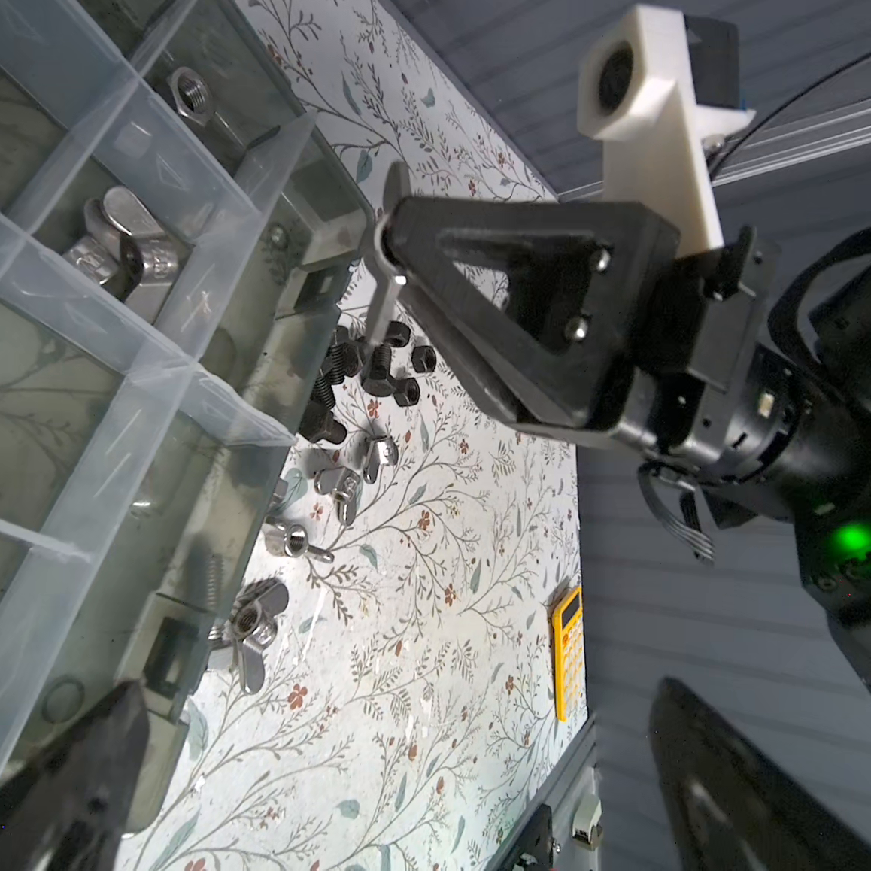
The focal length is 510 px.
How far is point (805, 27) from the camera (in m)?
0.481
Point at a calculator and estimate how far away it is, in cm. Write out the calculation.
Position in the image: (570, 605)
Edge pixels: (566, 594), (569, 712)
Size in the image = √((569 − 566)² + (712 − 594)²) = 118 px
Physical size ≈ 15.2 cm
Depth = focal length × physical size ÷ size in the image = 510 × 15.2 ÷ 118 = 65.7 cm
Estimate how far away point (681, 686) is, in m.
0.090
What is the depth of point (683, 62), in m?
0.170
